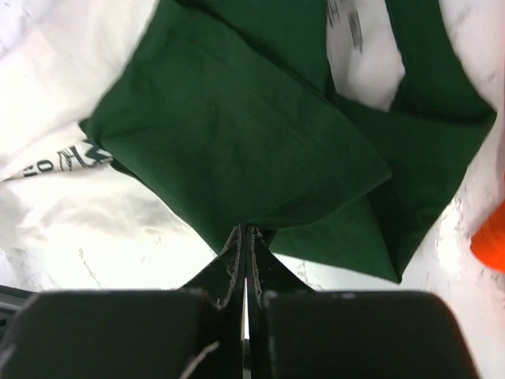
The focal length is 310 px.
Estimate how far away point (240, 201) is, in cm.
22.1
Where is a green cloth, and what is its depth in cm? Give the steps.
Pixel: (223, 114)
Edge pixels: (111, 89), (476, 151)
Size in the image = √((476 - 111)² + (151 - 89)²) = 370 px
True size ≈ 24.4 cm
Distance from the camera = focal length · true size / size in the image = 310 · 24.4 / 370 = 20.4 cm
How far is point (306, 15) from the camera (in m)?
0.18
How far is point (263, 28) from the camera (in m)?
0.19
